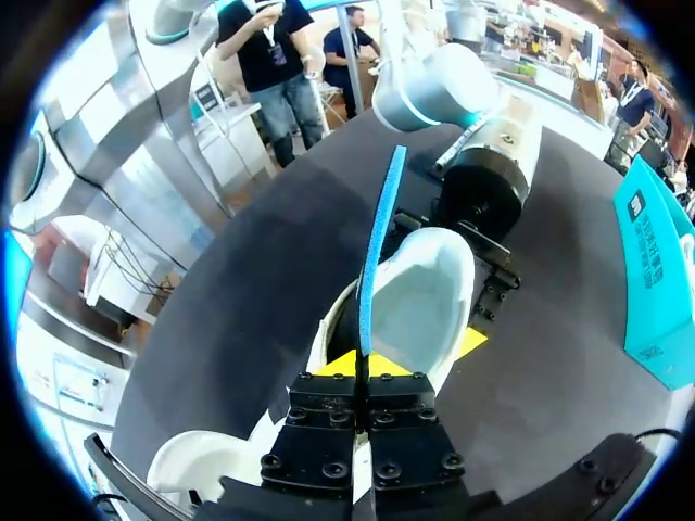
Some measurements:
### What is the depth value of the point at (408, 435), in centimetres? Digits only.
5.9

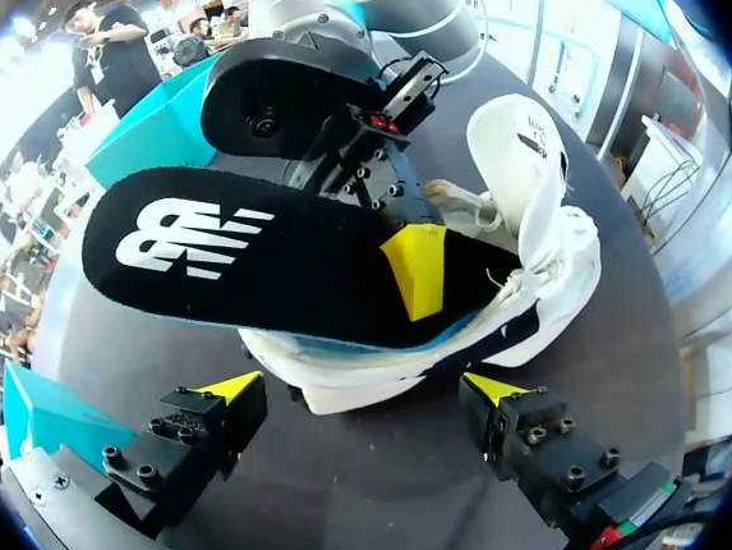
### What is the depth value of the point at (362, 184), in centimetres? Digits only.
13.0

